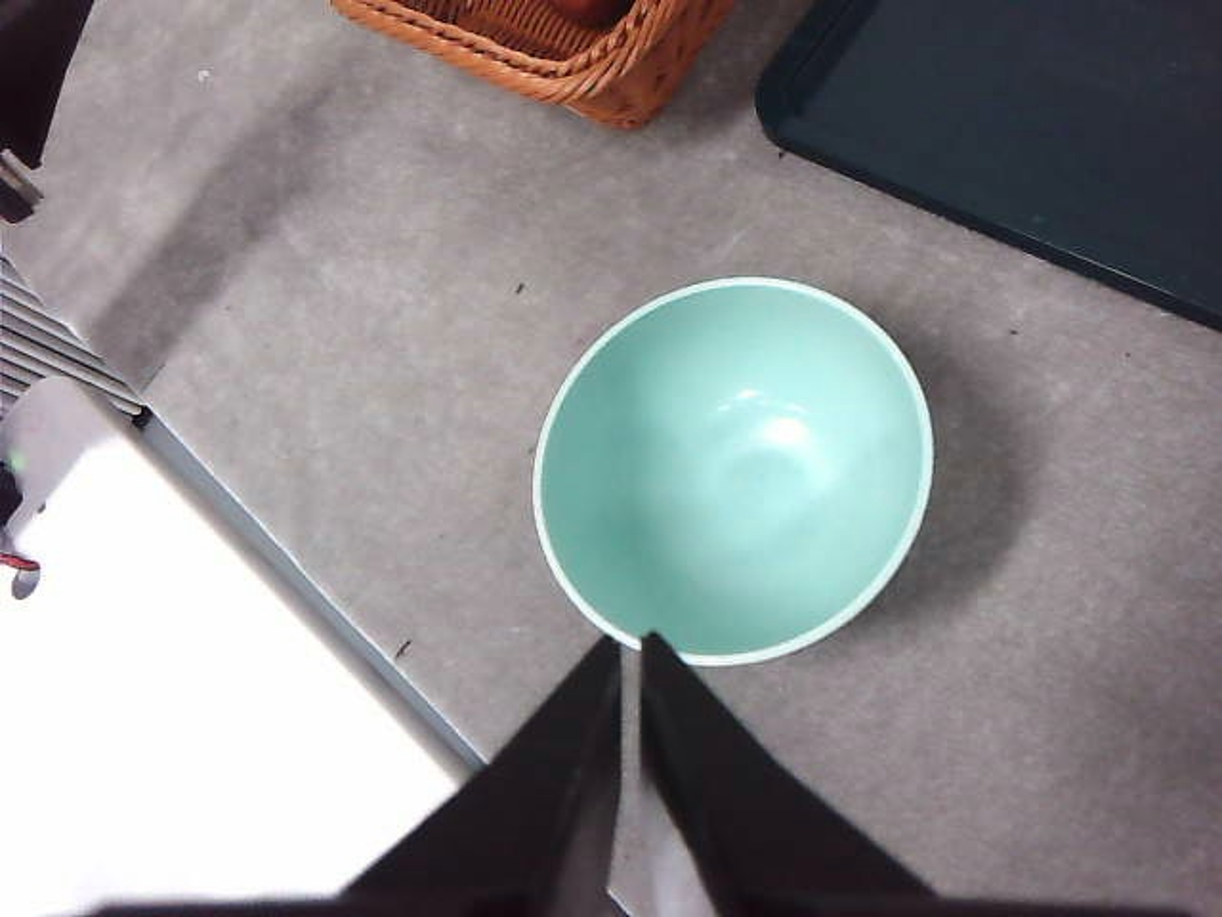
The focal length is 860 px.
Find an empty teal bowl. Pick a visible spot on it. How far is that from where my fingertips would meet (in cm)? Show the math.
Where the fingertips would meet: at (632, 663), depth: about 12.3 cm
Empty teal bowl: at (737, 467), depth: about 30.3 cm
Ahead = object depth - fingertip depth = 30.3 - 12.3 = 18.0 cm
Right of the fingertips: about 3.8 cm
Down from the fingertips: about -2.6 cm
Total distance = sqrt(ahead^2 + right^2 + down^2) = sqrt(18.0^2 + 3.8^2 + (-2.6)^2) = 18.6 cm
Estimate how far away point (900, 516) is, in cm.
23.8
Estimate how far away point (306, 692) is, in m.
0.344
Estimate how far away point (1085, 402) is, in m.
0.272
